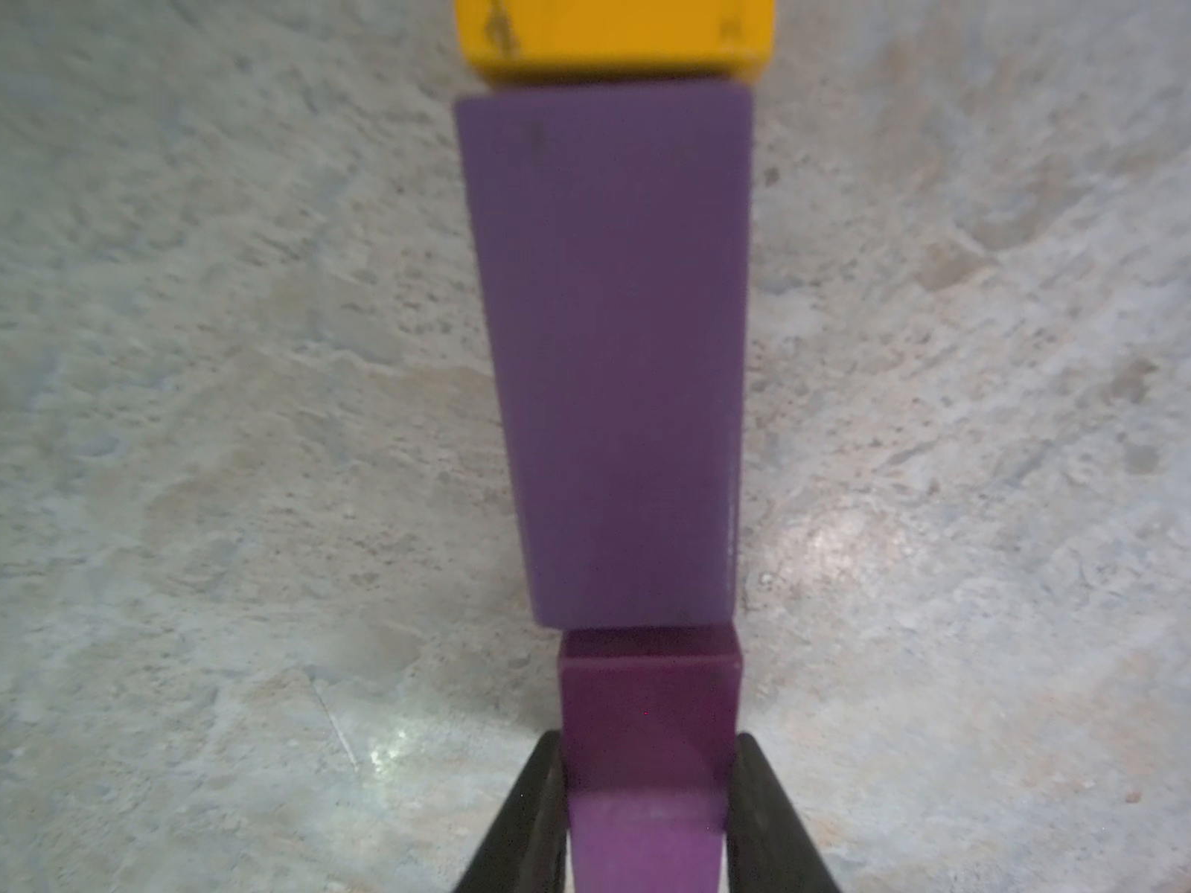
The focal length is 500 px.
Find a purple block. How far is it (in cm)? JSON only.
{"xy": [662, 798], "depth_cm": 8.4}
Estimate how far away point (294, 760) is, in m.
0.099
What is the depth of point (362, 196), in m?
0.061
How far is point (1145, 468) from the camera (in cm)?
7.8
